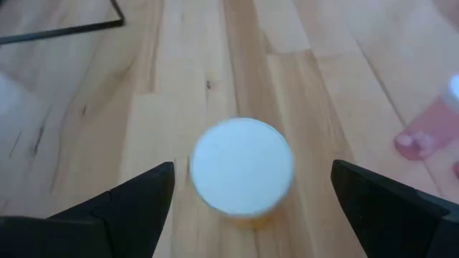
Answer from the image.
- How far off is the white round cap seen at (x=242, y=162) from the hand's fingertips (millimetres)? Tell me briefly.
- Estimated at 13 mm.
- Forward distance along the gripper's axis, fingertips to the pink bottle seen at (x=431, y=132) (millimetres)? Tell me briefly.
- It's 37 mm.
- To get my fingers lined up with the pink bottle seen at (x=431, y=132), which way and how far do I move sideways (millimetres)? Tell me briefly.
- That's 113 mm right.
